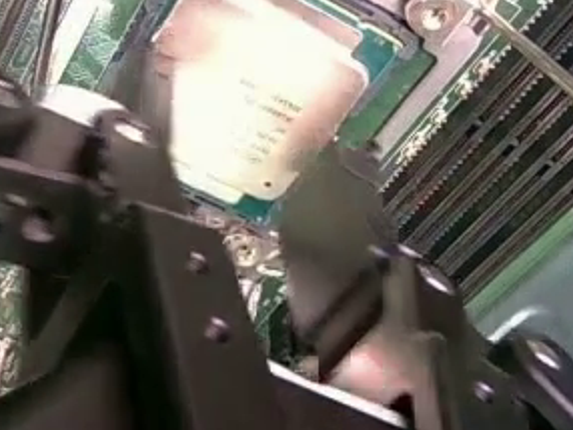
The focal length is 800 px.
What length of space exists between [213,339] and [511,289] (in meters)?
0.143

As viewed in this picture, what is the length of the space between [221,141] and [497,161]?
0.061 metres

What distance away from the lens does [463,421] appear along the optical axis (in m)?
0.093

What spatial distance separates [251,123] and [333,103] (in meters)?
0.017

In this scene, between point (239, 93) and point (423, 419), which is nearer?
point (423, 419)

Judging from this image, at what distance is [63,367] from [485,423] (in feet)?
0.160

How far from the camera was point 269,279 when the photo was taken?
0.658 feet

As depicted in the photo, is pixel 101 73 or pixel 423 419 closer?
pixel 423 419

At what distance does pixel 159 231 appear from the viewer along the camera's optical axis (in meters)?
0.089

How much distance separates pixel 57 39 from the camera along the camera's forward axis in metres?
0.155

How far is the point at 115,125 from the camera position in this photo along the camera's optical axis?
0.371 feet

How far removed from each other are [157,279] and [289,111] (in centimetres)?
8.7

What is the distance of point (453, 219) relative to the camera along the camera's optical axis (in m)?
0.191

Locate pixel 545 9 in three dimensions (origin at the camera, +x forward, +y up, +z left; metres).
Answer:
(0.161, 0.041, -0.051)

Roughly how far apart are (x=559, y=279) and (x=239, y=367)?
139 millimetres

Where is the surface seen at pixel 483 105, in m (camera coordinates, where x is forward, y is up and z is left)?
(0.168, 0.023, -0.040)

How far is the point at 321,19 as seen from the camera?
0.502ft

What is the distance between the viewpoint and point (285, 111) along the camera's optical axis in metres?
0.162

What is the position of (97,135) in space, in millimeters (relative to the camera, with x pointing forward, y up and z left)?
(109, 11, 27)

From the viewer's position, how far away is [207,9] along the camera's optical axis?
0.486 ft
